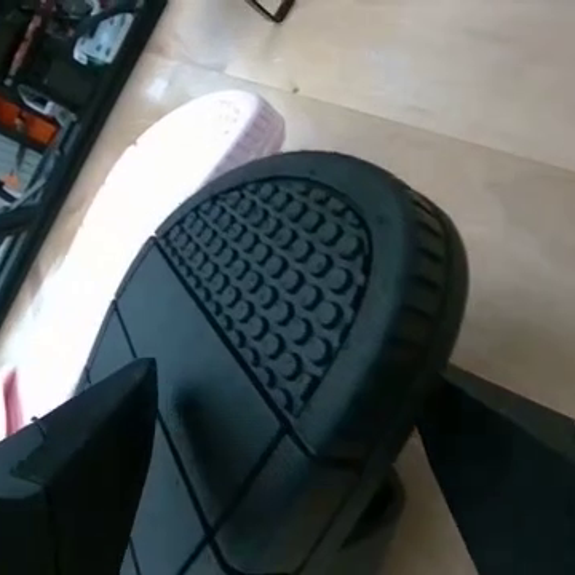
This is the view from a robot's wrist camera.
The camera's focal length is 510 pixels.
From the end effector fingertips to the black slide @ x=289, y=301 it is 2 cm.
